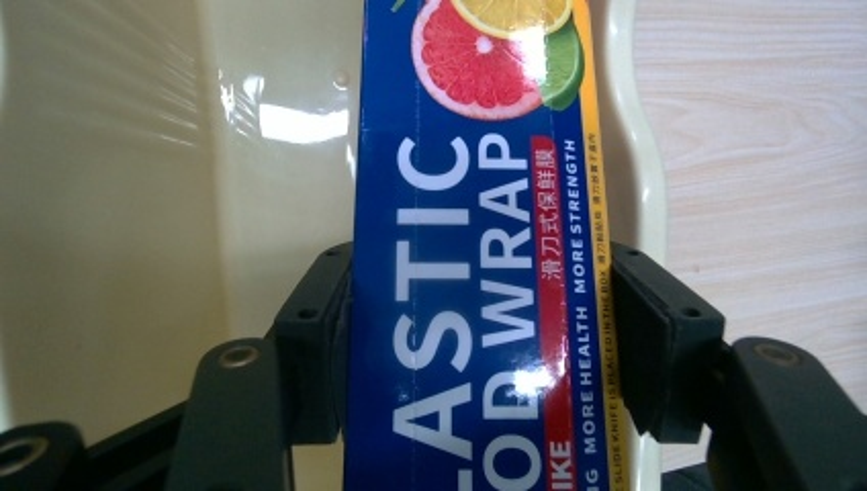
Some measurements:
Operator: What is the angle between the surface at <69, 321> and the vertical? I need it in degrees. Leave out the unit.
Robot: 1
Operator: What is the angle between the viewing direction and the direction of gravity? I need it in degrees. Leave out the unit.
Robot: 14
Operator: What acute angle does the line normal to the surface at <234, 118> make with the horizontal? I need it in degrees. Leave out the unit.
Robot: 85
